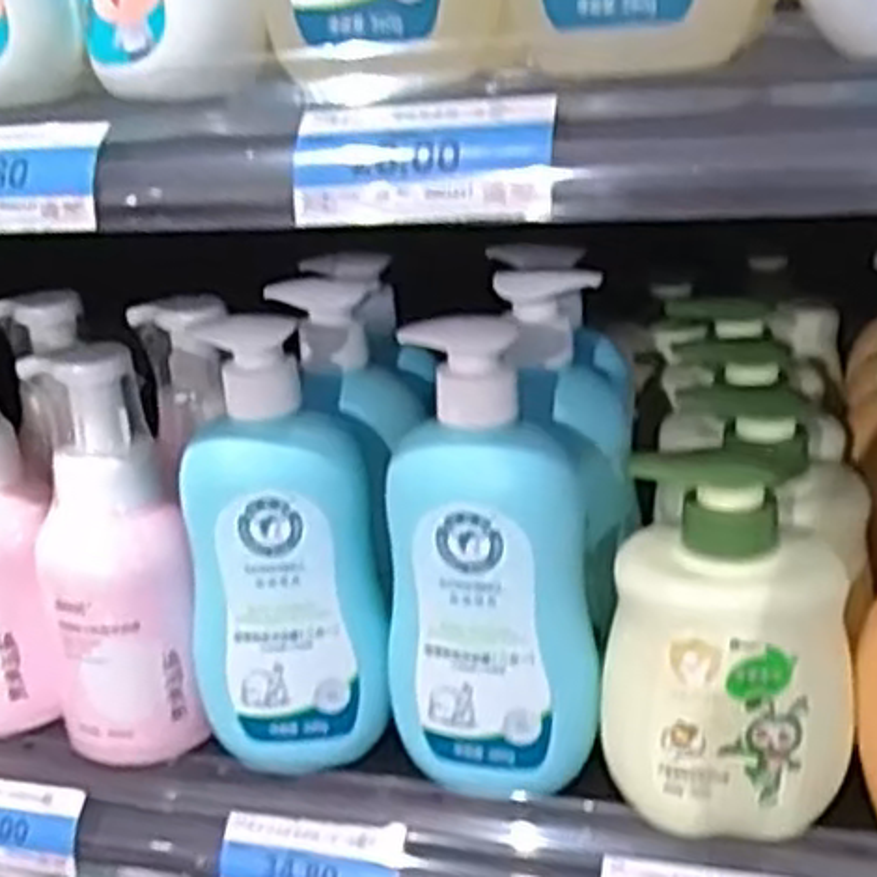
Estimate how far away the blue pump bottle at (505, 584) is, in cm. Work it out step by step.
Endpoints: (492, 315), (492, 797)
True size ≈ 19.6 cm
Apparent size = 797 − 315 = 482 px
Focal length ≈ 1170 px
Distance = focal length × true size / apparent size = 1170 × 19.6 / 482 = 47.6 cm
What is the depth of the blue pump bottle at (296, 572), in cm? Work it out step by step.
Endpoints: (261, 315), (302, 775)
True size ≈ 20.0 cm
Apparent size = √((302 − 261)² + (775 − 315)²) = 462 px
Distance = focal length × true size / apparent size = 1170 × 20.0 / 462 = 50.6 cm
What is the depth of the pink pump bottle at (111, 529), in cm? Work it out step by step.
Endpoints: (76, 344), (146, 766)
True size ≈ 19.3 cm
Apparent size = √((146 − 76)² + (766 − 344)²) = 428 px
Distance = focal length × true size / apparent size = 1170 × 19.3 / 428 = 52.8 cm
